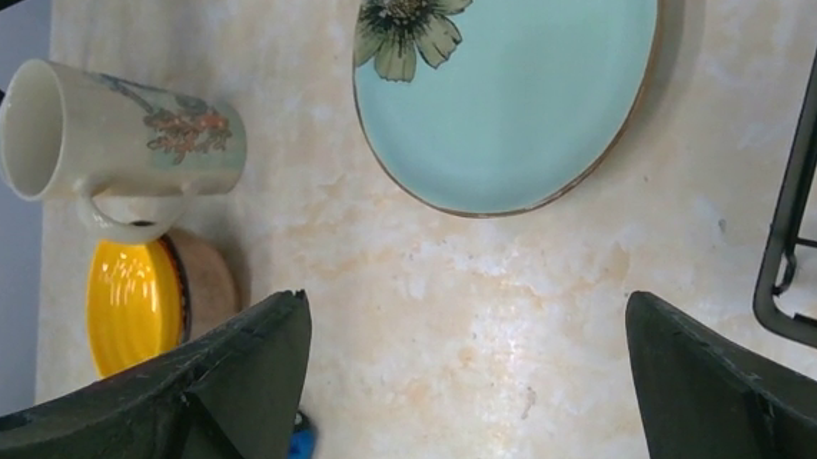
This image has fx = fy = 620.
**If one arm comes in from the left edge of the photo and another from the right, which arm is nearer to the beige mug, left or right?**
left

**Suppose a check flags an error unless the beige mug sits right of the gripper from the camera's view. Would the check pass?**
no

